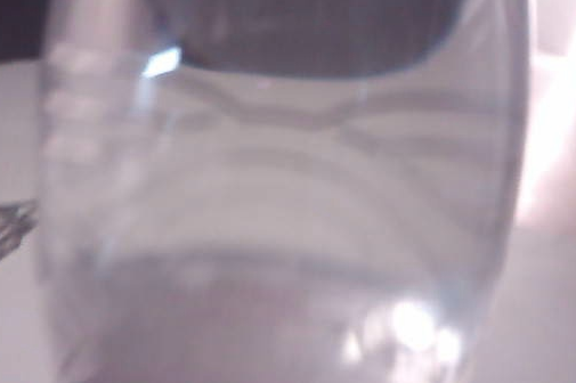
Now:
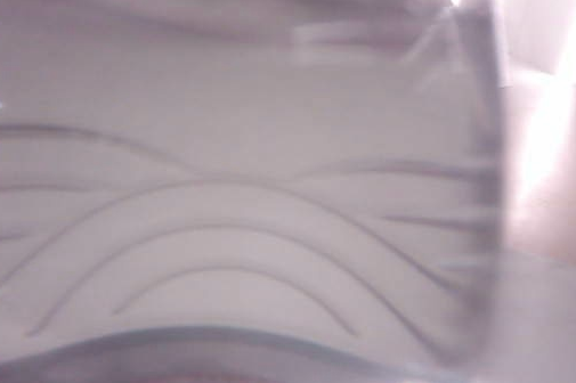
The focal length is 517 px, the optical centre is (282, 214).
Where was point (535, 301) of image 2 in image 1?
[540, 269]
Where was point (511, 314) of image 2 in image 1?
[517, 280]
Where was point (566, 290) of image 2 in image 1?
[569, 260]
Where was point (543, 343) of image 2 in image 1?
[546, 307]
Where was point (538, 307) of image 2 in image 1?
[543, 275]
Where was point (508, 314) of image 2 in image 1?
[513, 280]
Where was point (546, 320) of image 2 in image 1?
[550, 287]
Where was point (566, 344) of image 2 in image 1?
[568, 309]
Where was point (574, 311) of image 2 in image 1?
out of view
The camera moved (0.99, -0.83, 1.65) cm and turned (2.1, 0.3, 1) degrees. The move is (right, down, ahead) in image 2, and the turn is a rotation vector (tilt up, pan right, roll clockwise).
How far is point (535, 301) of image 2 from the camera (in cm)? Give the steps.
Match in image 1: (540, 269)
Lens distortion: small
With the camera's turn undone = (540, 269) rotated by (-2.1, -0.3, -1) degrees = (539, 284)
Disparity in y = 284 - 301 = -17 px
Pixels from centre = 284 - 214 = 70 px
Depth = (focal length * move down - pixels from centre * move ahead) / disparity = (517 * (-0.83) - 70 * 1.65) / (-17) = (-429.11 - 115.5) / (-17) = -544.61 / (-17) = 32.0 cm
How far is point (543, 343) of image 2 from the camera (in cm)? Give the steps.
Match in image 1: (546, 307)
Lens distortion: small
With the camera's turn undone = (546, 307) rotated by (-2.1, -0.3, -1) degrees = (546, 322)
Disparity in y = 322 - 343 = -21 px
Pixels from centre = 322 - 214 = 108 px
Depth = (focal length * move down - pixels from centre * move ahead) / disparity = (517 * (-0.83) - 108 * 1.65) / (-21) = (-429.11 - 178.2) / (-21) = -607.31 / (-21) = 28.9 cm
